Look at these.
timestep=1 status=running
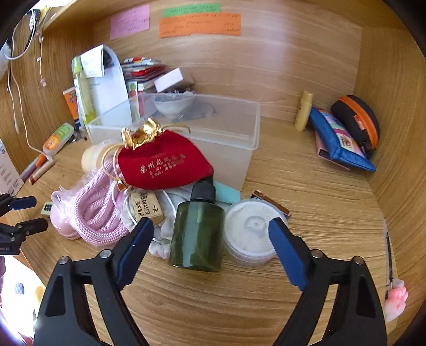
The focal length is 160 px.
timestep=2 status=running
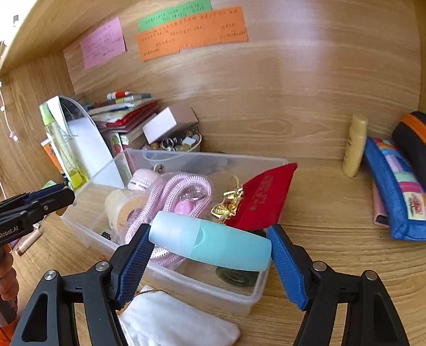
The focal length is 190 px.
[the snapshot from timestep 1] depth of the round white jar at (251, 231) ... 0.141 meters
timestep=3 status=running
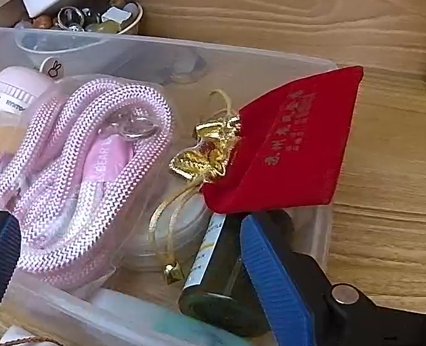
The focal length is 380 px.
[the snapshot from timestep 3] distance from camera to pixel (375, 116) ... 0.275 meters
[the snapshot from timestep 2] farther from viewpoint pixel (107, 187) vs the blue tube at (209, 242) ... pixel (107, 187)
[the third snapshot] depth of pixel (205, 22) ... 0.320 meters
